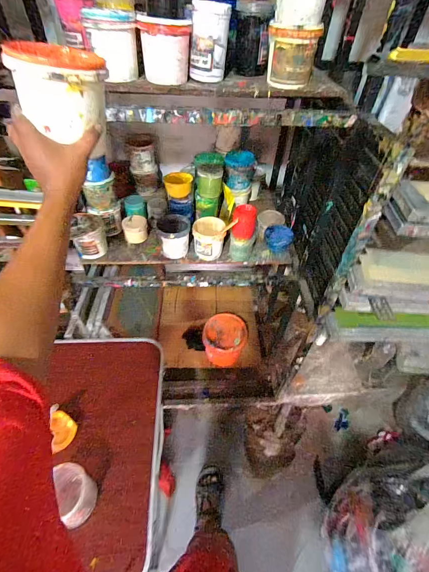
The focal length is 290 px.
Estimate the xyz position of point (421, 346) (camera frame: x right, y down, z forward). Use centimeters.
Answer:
(104.0, 30.3, 148.4)

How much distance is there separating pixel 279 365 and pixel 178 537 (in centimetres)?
81.0

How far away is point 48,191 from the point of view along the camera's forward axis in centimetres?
40.0

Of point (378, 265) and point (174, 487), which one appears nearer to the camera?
point (378, 265)

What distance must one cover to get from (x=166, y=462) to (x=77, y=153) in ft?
4.32

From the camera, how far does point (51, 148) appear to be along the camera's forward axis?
16.02 inches

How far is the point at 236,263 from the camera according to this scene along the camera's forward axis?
1.16 meters

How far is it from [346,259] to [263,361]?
887mm

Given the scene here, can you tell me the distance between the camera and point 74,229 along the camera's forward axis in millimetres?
1034

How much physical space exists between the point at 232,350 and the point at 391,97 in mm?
1124

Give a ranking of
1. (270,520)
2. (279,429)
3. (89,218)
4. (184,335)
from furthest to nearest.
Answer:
(184,335) → (279,429) → (270,520) → (89,218)

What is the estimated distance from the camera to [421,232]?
57.9 cm

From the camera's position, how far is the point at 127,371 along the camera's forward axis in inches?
34.07

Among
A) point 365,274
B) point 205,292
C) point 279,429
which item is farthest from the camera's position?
point 205,292

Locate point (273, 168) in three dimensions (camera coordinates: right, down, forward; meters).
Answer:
(0.292, -0.586, 1.426)

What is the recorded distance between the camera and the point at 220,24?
66.5 cm

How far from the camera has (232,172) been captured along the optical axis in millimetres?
1201

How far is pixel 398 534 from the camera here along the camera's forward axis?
2.995 ft

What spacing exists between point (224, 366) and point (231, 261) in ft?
2.06

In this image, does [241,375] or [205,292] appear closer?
[241,375]

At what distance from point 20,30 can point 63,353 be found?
0.92 meters

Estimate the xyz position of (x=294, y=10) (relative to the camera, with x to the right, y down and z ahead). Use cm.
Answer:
(17.5, -60.4, 61.6)

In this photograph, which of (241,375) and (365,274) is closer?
(365,274)
